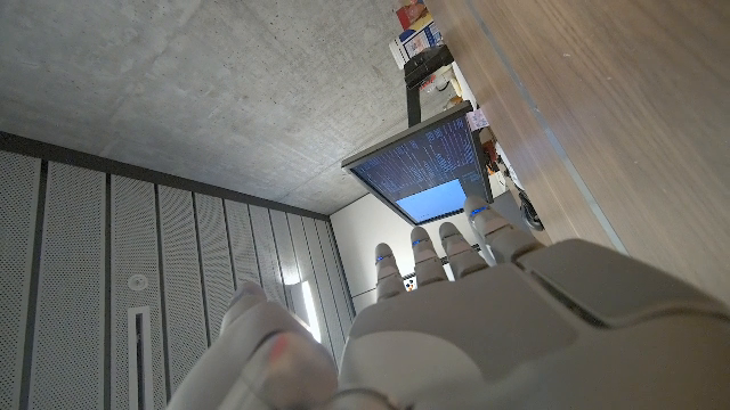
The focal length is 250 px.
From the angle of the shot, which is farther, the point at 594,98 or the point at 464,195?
the point at 464,195

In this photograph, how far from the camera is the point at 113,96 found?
104.9 centimetres

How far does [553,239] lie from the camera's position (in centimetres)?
44.6

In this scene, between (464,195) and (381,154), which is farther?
(464,195)

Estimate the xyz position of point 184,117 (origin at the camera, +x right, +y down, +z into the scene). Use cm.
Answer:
(-89.1, -45.0, 123.8)

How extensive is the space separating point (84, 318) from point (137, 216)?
48.2 centimetres

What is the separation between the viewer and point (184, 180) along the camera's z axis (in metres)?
1.607

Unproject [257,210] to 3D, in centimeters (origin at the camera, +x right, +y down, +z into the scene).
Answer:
(-87.4, -5.5, 202.7)

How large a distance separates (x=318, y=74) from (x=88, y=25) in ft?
2.654

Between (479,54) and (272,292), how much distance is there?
184.0 cm

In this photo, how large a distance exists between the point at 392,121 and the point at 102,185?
5.423 feet

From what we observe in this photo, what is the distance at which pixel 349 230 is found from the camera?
2747mm

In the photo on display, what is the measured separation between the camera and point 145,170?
4.708 feet

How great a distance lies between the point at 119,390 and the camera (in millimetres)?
1018

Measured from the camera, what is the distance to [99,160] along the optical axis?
1.273 meters

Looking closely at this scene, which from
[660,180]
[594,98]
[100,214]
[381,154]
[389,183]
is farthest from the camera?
[100,214]

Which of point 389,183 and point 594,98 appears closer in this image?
point 594,98

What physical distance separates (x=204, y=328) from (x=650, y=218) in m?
1.700

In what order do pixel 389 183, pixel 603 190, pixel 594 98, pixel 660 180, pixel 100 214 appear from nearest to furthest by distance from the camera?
pixel 660 180, pixel 594 98, pixel 603 190, pixel 389 183, pixel 100 214

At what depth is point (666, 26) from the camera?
10.7 cm

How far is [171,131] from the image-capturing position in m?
1.285

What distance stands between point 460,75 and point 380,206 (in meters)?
1.636

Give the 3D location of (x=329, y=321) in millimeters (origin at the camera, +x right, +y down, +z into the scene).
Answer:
(-326, 840, 2215)
